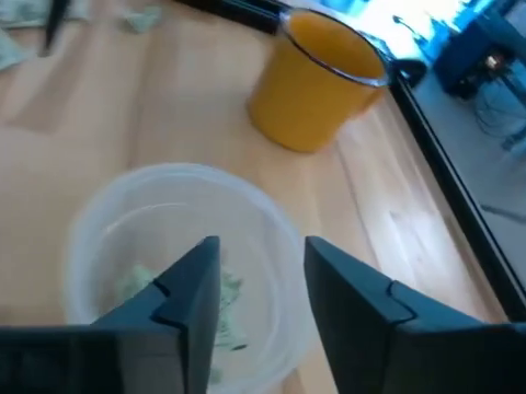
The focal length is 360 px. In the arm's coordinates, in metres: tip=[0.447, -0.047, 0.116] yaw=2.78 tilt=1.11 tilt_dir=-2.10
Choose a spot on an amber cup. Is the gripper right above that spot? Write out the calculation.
Amber cup: at (318, 79)
Going straight down, the gripper lands at: (182, 367)
Error right in the image ≈ 0.073 m
Error up in the image ≈ 0.204 m
Image right, in the arm's axes = (cos(yaw), sin(yaw)) = (cos(2.78), sin(2.78)) = (-0.935, 0.354)
Image up, in the arm's axes = (-sin(yaw), cos(yaw)) = (-0.354, -0.935)
Move = error right * image right + error up * image up = 0.073 * (-0.935, 0.354) + 0.204 * (-0.354, -0.935) = (-0.140, -0.165) m
Target = tip + move = (0.447, -0.047) + (-0.140, -0.165) = (0.307, -0.212) m
Distance to move = sqrt((-0.140)^2 + (-0.165)^2) = 0.216 m
Lined up (within 0.02 m)? 0.216 >= 0.02, so no
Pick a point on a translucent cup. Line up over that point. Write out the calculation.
Translucent cup: at (151, 232)
Going straight down, the gripper lands at: (182, 367)
Error right in the image ≈ -0.032 m
Error up in the image ≈ 0.052 m
Image right, in the arm's axes = (cos(yaw), sin(yaw)) = (cos(2.78), sin(2.78)) = (-0.935, 0.354)
Image up, in the arm's axes = (-sin(yaw), cos(yaw)) = (-0.354, -0.935)
Move = error right * image right + error up * image up = -0.032 * (-0.935, 0.354) + 0.052 * (-0.354, -0.935) = (0.012, -0.060) m
Target = tip + move = (0.447, -0.047) + (0.012, -0.060) = (0.459, -0.107) m
Distance to move = sqrt(0.012^2 + (-0.060)^2) = 0.061 m
Already lined up (within 0.02 m)? 0.061 >= 0.02, so no
